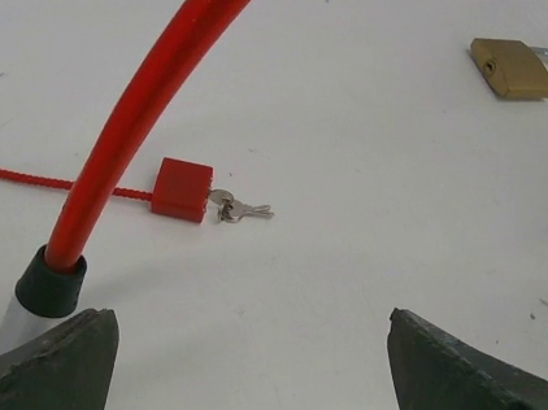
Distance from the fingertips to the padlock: 16 in.
